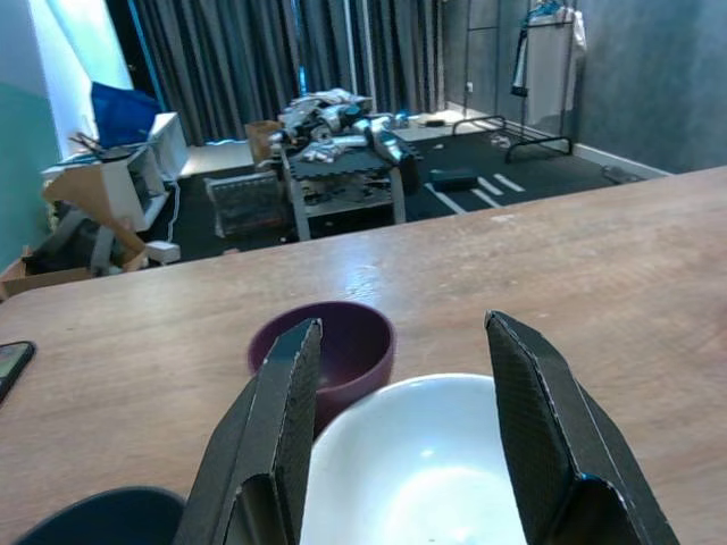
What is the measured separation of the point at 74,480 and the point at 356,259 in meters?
0.342

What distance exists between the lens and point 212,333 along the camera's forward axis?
0.443 meters

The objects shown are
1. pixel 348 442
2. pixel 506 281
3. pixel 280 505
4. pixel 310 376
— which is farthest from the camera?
pixel 506 281

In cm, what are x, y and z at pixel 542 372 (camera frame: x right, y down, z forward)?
(3.0, 1.7, 7.8)

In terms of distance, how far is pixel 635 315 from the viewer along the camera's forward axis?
15.83 inches

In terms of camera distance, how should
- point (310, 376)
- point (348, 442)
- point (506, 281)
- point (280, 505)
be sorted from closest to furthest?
point (280, 505), point (310, 376), point (348, 442), point (506, 281)

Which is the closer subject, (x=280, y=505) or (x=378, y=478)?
(x=280, y=505)

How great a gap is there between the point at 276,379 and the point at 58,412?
0.377 m

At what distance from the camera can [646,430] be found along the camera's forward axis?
29.3 cm

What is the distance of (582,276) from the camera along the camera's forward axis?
46.7cm

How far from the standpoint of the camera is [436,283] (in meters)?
0.483

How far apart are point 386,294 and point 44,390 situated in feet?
1.034

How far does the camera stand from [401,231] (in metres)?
0.611

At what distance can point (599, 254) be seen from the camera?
19.83 inches

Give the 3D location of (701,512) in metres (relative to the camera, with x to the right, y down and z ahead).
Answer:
(0.177, 0.128, 0.244)

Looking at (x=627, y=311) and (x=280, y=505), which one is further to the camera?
(x=627, y=311)

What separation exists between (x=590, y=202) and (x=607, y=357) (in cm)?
34.5

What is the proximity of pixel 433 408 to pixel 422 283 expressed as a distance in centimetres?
21.8

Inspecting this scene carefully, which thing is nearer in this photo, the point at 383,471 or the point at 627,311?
the point at 383,471

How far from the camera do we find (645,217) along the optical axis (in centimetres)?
57.8

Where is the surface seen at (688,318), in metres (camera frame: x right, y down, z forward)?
(0.274, 0.040, 0.390)

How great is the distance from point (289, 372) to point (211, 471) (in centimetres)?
2.0

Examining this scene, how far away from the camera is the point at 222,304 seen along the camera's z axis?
1.601 ft
